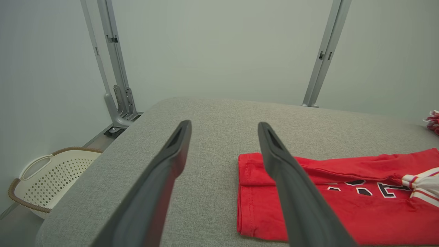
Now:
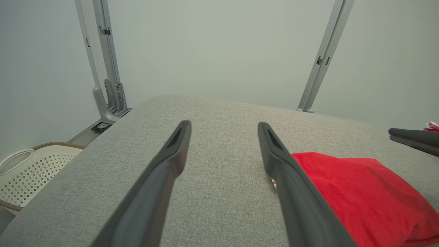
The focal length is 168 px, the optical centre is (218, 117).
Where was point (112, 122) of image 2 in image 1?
[124, 126]
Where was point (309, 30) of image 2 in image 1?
[309, 26]
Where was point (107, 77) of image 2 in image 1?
[116, 83]
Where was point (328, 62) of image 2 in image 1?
[330, 57]
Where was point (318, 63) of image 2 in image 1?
[320, 58]
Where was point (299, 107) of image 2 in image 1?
[303, 102]
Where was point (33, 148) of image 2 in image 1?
[52, 153]
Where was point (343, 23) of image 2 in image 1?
[343, 18]
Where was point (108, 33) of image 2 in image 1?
[115, 41]
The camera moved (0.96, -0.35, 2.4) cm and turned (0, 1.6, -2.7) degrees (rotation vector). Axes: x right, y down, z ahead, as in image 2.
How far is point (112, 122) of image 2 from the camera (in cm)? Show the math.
Same point in image 1: (124, 126)
Lens distortion: small
Corrected for the turn = (124, 126) rotated by (0, -1.6, 2.7) degrees = (117, 122)
Parallax in x = 117 - 112 = 5 px, too small to triangulate
Estimated depth ≈ 85.5 cm
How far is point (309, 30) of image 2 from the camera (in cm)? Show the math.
Same point in image 1: (309, 26)
Lens distortion: small
Corrected for the turn = (309, 26) rotated by (0, -1.6, 2.7) degrees = (307, 32)
Parallax in x = 307 - 309 = -2 px, too small to triangulate
Estimated depth ≈ 65.7 cm
